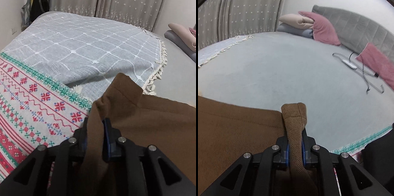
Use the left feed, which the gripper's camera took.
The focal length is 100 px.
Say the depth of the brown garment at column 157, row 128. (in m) 0.124 meters.
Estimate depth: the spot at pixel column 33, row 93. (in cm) 11.8 centimeters.
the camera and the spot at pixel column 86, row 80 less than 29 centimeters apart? Yes.
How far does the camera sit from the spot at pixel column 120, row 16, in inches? 52.3 inches.
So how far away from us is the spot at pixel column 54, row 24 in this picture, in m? 0.356 meters.
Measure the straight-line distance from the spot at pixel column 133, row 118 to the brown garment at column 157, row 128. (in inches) 1.7 inches.
